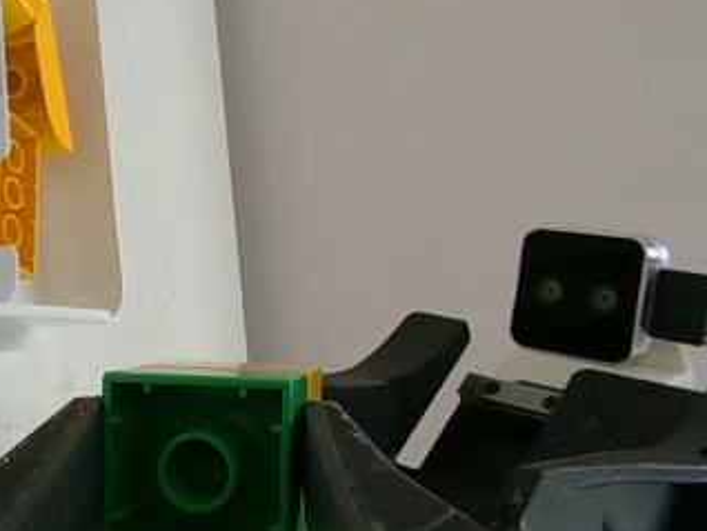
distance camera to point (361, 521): 9.0 cm
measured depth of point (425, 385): 26.0 cm
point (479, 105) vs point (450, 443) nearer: point (450, 443)
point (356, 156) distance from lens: 79.6 cm
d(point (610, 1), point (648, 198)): 17.2 cm
